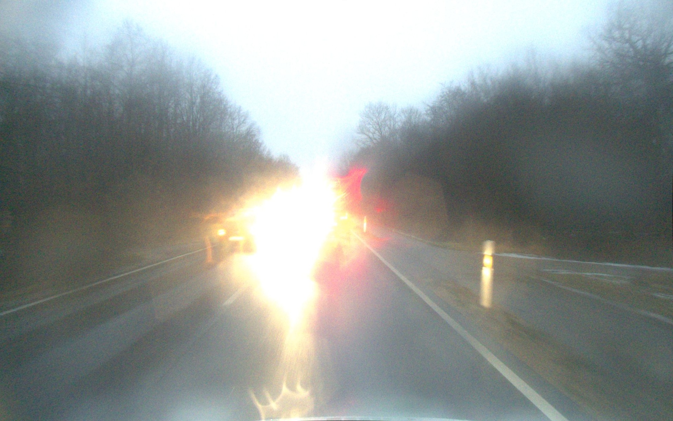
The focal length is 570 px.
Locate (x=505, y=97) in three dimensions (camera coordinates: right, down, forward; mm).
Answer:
(7642, -4860, 26358)

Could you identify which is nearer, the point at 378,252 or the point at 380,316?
the point at 380,316

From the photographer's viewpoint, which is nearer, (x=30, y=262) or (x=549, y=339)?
(x=549, y=339)

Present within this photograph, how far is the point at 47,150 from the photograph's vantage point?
20610 millimetres

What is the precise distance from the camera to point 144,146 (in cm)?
3228

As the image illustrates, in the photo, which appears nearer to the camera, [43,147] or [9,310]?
[9,310]

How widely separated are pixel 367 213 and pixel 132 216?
49.9ft

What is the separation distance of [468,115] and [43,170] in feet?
68.5

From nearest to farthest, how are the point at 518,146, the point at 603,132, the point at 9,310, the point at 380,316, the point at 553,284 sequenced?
the point at 380,316
the point at 9,310
the point at 553,284
the point at 603,132
the point at 518,146

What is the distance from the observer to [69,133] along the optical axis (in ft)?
81.5

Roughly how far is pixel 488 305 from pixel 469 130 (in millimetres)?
26087

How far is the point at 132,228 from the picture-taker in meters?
35.3

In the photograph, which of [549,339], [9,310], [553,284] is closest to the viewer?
[549,339]

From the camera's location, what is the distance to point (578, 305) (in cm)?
1024

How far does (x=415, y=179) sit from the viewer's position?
56.5m

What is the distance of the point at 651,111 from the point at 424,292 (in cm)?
2255

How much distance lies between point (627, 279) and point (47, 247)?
20.5 m

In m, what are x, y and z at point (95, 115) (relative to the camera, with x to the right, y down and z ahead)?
(-15.90, -5.63, 36.55)

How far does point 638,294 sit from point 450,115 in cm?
2255

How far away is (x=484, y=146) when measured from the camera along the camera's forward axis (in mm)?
36288

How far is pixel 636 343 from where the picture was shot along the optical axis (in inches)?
294

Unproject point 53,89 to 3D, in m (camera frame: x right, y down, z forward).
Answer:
(-12.37, -4.79, 24.27)

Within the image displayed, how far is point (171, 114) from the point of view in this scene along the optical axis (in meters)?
41.7
